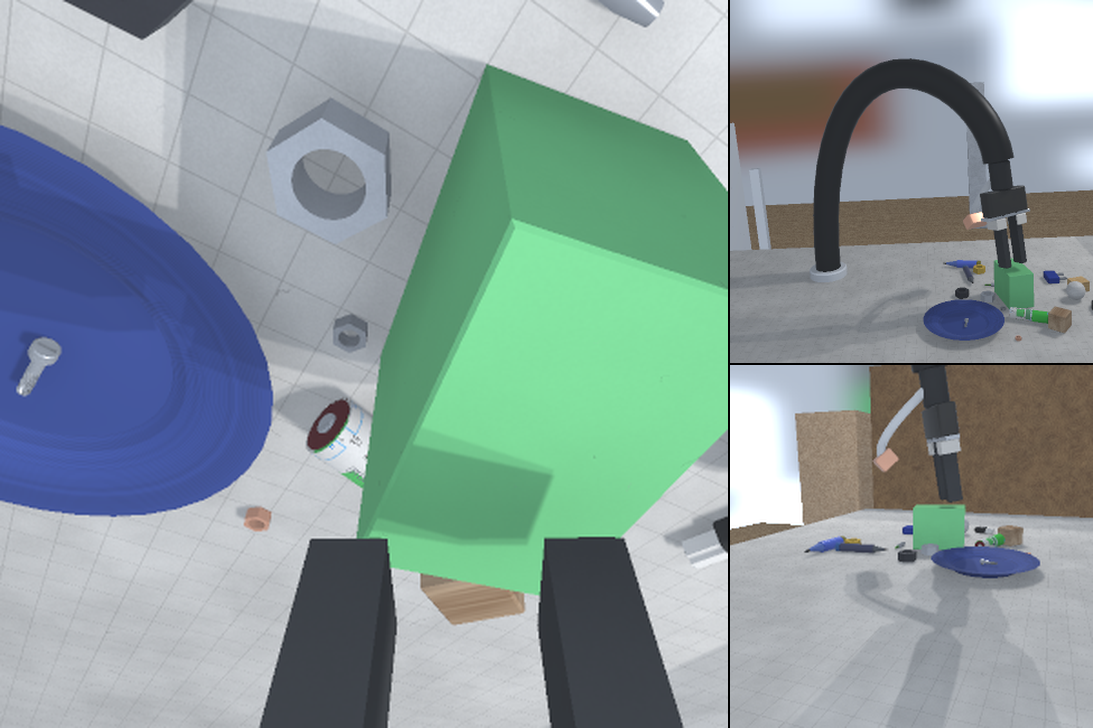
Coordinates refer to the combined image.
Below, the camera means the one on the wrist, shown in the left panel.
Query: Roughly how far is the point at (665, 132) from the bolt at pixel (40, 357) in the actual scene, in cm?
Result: 17.9 cm
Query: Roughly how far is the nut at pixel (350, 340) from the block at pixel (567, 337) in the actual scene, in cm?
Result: 10.1 cm
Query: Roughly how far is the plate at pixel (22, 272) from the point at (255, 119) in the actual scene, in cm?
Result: 8.1 cm
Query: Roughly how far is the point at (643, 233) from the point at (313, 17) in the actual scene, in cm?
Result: 8.5 cm
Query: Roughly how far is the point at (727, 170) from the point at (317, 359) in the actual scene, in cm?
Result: 12.4 cm
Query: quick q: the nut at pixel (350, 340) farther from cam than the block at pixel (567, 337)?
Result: yep
